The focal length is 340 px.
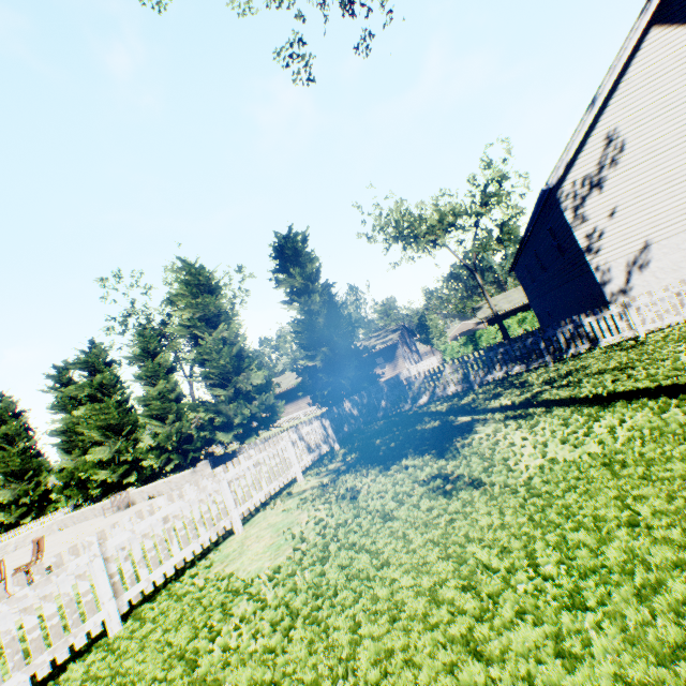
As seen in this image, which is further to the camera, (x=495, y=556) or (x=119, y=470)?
(x=119, y=470)

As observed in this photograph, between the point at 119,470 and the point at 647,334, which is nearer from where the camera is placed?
the point at 647,334

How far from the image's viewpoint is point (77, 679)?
415cm

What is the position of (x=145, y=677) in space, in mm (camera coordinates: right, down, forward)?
(-2093, 3546, 3631)

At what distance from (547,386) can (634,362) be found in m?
1.94

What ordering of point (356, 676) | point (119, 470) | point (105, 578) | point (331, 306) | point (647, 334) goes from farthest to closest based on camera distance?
point (119, 470) > point (331, 306) > point (647, 334) > point (105, 578) > point (356, 676)

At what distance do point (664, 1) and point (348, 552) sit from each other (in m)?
18.7

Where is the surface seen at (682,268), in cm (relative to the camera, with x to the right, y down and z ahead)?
(1127, -247, 1139)

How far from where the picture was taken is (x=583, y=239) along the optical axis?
40.7 ft

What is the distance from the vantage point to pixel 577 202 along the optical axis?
40.8 ft

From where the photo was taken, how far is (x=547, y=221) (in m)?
14.9

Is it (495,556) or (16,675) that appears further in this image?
(16,675)

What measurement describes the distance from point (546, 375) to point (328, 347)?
11.2 metres

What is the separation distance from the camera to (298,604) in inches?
150

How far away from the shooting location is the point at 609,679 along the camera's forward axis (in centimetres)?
194

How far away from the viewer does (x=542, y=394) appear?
832 cm

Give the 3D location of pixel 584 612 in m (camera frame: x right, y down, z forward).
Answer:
(1.70, 1.89, 2.41)

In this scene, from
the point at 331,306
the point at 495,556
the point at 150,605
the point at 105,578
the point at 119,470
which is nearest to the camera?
the point at 495,556

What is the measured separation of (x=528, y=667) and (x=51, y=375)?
113ft

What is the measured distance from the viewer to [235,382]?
2130cm

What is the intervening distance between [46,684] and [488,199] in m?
39.3

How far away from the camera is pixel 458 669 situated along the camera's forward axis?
7.78 feet

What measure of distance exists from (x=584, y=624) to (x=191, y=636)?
13.6 feet
